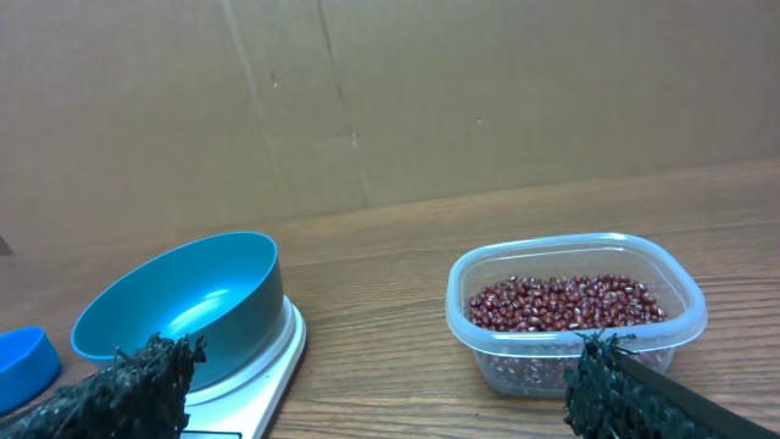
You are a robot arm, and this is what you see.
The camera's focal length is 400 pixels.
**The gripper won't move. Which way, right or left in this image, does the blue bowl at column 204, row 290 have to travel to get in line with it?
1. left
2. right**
2

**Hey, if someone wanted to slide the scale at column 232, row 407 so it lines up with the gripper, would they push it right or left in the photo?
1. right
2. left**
1

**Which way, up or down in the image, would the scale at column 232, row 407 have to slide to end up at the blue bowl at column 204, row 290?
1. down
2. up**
2

